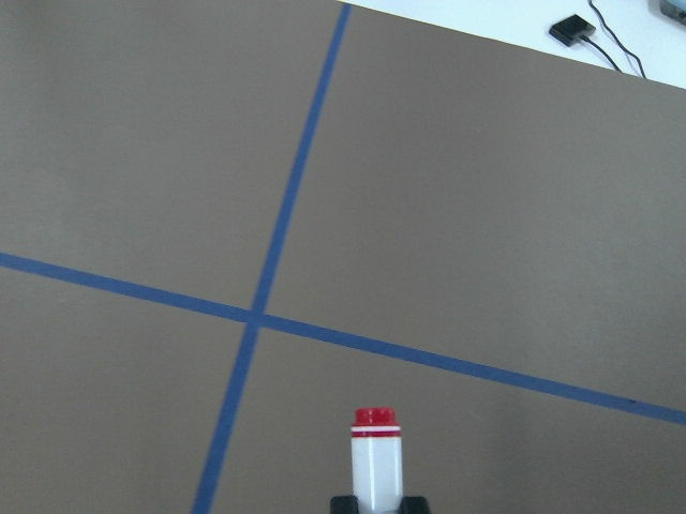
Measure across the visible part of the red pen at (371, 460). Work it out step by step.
Physical size ≈ 1.6 cm
Edges: (351, 461), (401, 459)
Apparent size = √((401 − 351)² + (461 − 459)²) = 50 px
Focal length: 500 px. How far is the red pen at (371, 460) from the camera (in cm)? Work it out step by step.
Distance = focal length × physical size ÷ apparent size = 500 × 1.6 ÷ 50 = 16.0 cm
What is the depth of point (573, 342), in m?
0.394
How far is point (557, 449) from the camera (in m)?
0.344
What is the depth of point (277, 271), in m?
0.390
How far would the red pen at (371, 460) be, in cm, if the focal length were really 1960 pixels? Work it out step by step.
Distance = focal length × physical size ÷ apparent size = 1960 × 1.6 ÷ 50 = 62.7 cm
